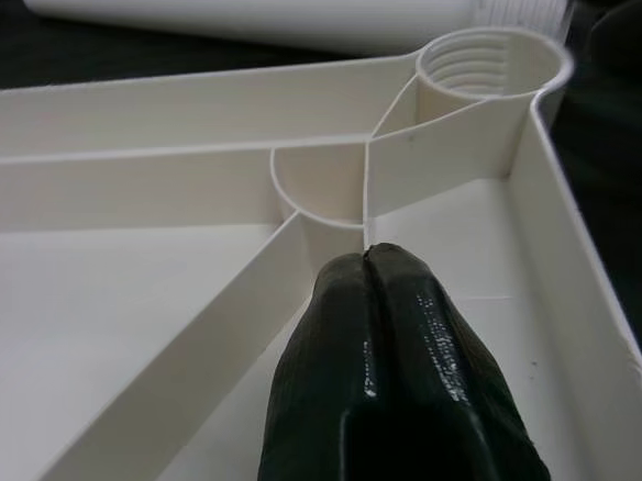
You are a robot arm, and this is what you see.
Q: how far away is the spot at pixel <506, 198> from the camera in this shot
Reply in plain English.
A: The distance between the lens and the spot at pixel <506, 198> is 6.0 inches.
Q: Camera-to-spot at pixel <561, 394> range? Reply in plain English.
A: The spot at pixel <561, 394> sits 4.2 inches from the camera.
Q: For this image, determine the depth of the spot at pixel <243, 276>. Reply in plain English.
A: The spot at pixel <243, 276> sits 4.9 inches from the camera.
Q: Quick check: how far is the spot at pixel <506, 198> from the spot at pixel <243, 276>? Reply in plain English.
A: The distance from the spot at pixel <506, 198> to the spot at pixel <243, 276> is 3.7 inches.
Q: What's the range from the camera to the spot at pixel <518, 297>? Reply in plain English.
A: The camera's distance to the spot at pixel <518, 297> comes out to 4.8 inches.
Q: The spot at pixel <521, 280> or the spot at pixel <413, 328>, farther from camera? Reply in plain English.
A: Ranking the spot at pixel <521, 280> and the spot at pixel <413, 328> by depth, the farther comes out as the spot at pixel <521, 280>.
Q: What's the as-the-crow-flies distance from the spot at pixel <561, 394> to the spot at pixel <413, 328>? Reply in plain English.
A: As the crow flies, the spot at pixel <561, 394> to the spot at pixel <413, 328> is 2.7 inches.
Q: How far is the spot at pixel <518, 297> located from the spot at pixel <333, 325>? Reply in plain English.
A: distance from the spot at pixel <518, 297> to the spot at pixel <333, 325> is roughly 3.1 inches
